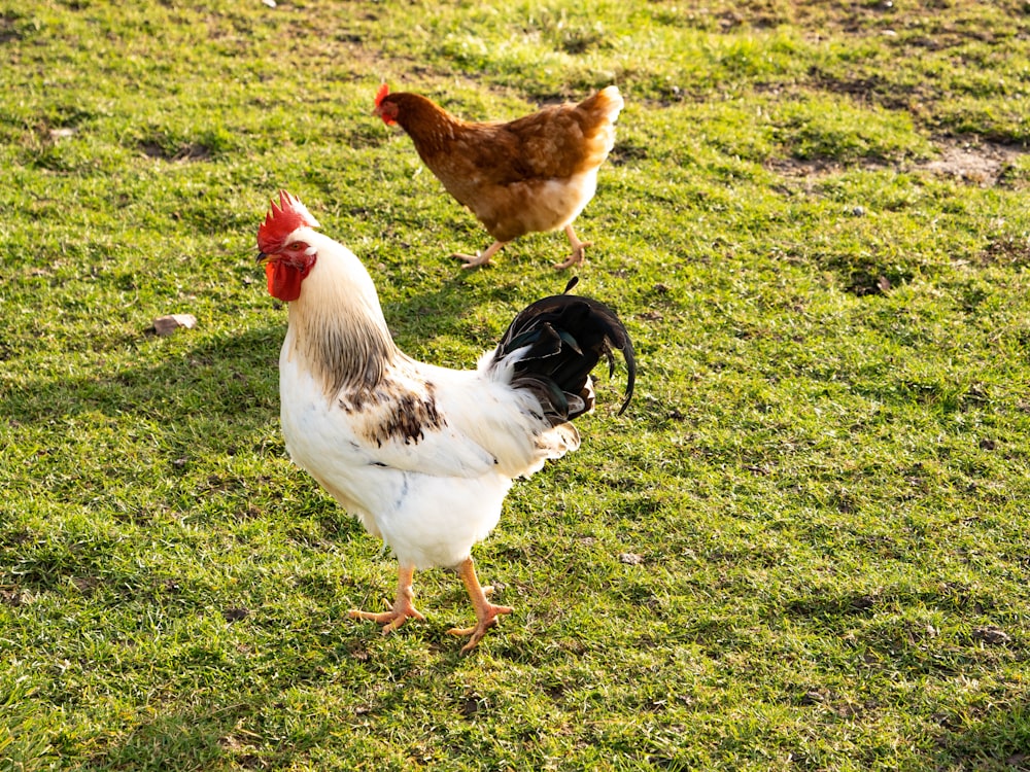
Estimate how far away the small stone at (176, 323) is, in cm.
612.1
